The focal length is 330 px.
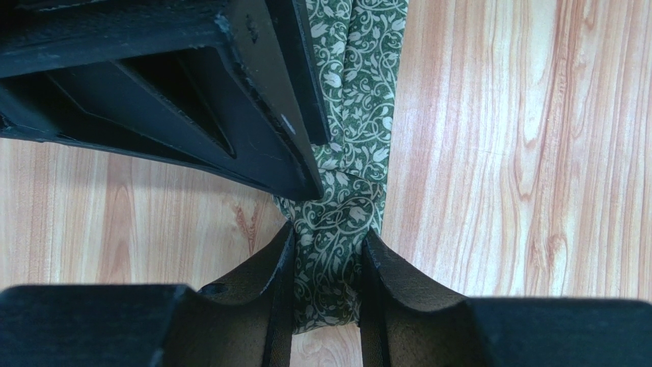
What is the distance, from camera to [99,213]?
0.16 metres

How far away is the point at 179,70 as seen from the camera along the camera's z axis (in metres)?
0.08

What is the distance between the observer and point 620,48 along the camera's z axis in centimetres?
15.1

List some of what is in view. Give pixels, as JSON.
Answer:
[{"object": "tie", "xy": [359, 99]}]

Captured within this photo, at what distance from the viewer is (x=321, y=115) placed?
131mm

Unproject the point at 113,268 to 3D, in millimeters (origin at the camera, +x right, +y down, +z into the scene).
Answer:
(-105, 40, 159)

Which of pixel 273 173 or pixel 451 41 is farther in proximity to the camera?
pixel 451 41

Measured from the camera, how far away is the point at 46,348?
0.03m

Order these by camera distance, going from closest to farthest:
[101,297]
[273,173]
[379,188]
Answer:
[101,297] → [273,173] → [379,188]

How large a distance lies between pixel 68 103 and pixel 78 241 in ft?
0.34

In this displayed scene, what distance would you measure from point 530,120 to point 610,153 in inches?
1.60

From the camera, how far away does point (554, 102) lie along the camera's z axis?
0.15 meters

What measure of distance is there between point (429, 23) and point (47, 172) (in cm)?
19.6

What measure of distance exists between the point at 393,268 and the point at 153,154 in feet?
0.25

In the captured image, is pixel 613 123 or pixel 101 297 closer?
pixel 101 297

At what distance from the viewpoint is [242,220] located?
15.7cm

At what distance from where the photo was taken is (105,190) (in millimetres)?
158

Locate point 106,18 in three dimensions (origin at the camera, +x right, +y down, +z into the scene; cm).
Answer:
(-4.2, -3.2, 6.2)
